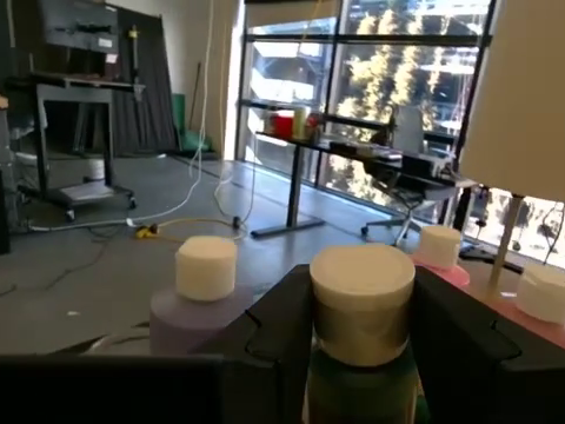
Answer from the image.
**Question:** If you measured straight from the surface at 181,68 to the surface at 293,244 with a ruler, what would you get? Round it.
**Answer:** approx. 335 cm

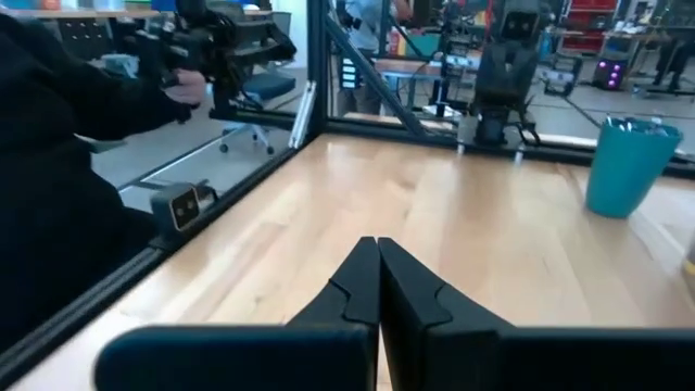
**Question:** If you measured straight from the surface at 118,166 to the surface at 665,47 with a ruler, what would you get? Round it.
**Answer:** approx. 663 cm

